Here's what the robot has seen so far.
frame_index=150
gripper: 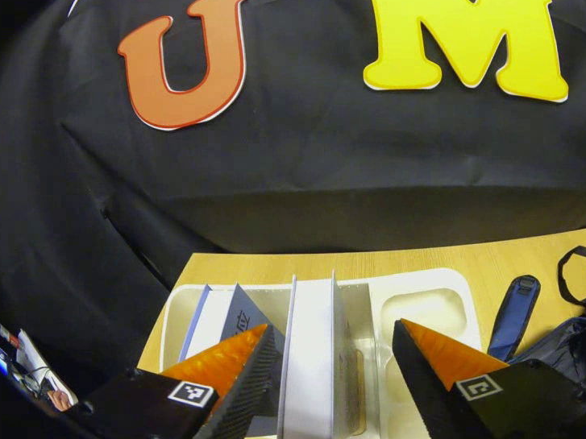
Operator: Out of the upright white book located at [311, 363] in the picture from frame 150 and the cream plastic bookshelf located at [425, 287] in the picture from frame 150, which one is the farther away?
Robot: The cream plastic bookshelf is the more distant one.
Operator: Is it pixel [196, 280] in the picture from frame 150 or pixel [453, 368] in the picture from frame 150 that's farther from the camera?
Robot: Pixel [196, 280] in the picture from frame 150 sits farther back.
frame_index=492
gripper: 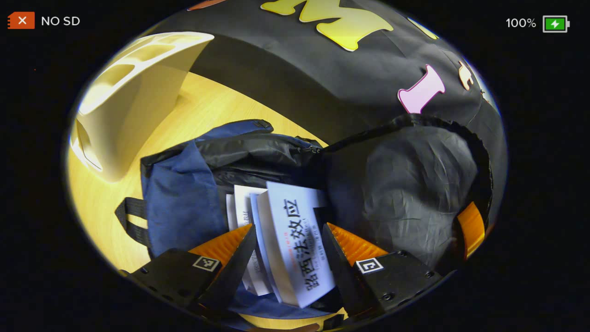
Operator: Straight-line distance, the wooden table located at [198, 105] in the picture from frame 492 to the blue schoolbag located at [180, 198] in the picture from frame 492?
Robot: Around 25.3 centimeters.
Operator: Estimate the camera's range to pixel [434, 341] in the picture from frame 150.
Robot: Somewhere near 9.9 centimeters.
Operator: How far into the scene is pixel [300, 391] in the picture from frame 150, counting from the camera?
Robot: Looks like 12.8 centimeters.
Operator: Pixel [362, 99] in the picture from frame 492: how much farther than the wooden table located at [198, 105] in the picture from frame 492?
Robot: Looks like 12.9 centimeters.
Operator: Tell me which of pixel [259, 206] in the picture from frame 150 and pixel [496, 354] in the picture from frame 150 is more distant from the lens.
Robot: Pixel [259, 206] in the picture from frame 150 is further away.
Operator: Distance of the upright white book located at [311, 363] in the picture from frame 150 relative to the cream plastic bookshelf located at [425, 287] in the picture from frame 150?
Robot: Straight line: 13.9 centimeters.
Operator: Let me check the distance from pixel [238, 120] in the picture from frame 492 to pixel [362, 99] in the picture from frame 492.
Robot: Close to 37.8 centimeters.
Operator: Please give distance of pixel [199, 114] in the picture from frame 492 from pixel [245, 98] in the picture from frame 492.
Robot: Close to 17.4 centimeters.
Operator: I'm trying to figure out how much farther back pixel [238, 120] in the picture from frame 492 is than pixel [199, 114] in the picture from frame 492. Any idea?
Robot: 7.2 centimeters more distance.
